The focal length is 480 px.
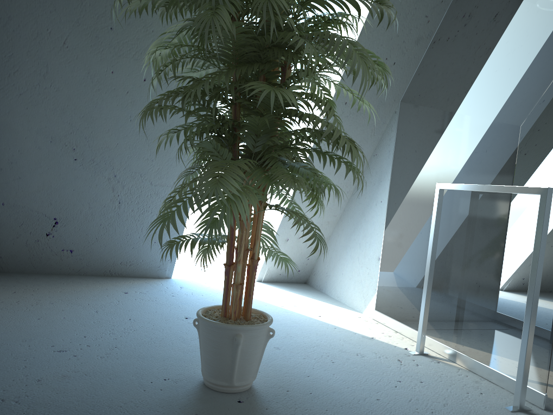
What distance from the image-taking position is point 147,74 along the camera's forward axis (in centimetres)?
250

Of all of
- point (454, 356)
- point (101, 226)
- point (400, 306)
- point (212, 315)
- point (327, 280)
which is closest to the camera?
point (212, 315)

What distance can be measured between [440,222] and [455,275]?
0.30 m

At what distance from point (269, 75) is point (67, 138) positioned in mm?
1447

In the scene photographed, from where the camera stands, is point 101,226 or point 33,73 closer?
point 33,73

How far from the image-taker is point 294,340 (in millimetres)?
2404

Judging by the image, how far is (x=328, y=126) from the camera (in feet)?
4.69

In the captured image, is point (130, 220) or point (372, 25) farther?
point (130, 220)

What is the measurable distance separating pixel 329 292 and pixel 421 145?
1.36 metres

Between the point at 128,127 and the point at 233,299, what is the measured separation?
4.55ft

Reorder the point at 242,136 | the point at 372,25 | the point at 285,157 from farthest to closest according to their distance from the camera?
the point at 372,25, the point at 242,136, the point at 285,157

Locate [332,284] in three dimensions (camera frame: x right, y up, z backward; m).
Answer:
(0.42, -0.57, -3.54)

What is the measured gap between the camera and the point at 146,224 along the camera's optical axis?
3.17 metres

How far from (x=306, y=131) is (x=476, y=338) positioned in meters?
1.36

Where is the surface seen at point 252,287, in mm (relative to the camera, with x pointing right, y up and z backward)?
(-88, -292, -1766)

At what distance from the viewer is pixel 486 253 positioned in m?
2.22

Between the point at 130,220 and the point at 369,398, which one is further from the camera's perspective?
the point at 130,220

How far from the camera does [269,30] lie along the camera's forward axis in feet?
5.14

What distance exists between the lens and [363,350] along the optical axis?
2.37 m

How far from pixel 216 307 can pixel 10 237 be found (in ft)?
5.94

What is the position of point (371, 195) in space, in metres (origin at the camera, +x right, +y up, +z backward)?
(0.63, 0.08, -3.17)

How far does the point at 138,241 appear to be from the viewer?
3.25 metres

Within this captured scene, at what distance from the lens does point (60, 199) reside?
9.48ft
